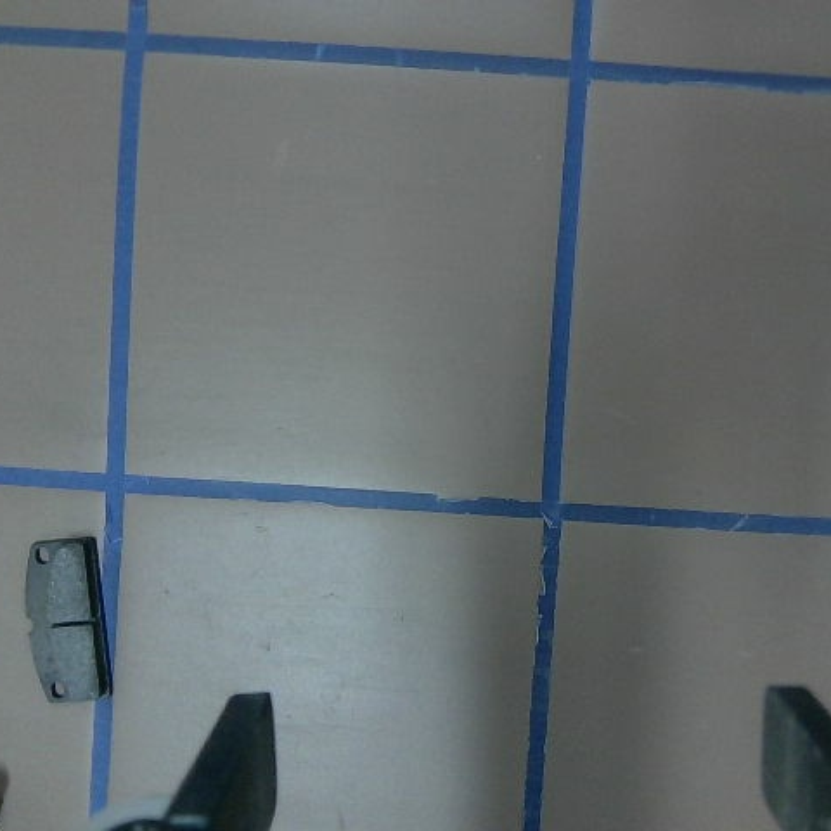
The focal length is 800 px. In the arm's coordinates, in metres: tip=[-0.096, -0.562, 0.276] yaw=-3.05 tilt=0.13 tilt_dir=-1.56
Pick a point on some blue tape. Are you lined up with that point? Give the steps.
Blue tape: pixel (103, 766)
Where the gripper would land: (473, 529)
Gap right in the image: about -0.209 m
Gap up in the image: about -0.128 m
Image right, in the arm's axes = (cos(yaw), sin(yaw)) = (cos(-3.05), sin(-3.05)) = (-0.996, -0.091)
Image up, in the arm's axes = (-sin(yaw), cos(yaw)) = (0.091, -0.996)
Move = gap right * image right + gap up * image up = -0.209 * (-0.996, -0.091) + (-0.128) * (0.091, -0.996) = (0.197, 0.147) m
New position = tip + move = (-0.096, -0.562) + (0.197, 0.147) = (0.101, -0.415) m
Length of the move = sqrt(0.197^2 + 0.147^2) = 0.246 m
Lined up (within 0.02 m)? 0.246 >= 0.02, so no
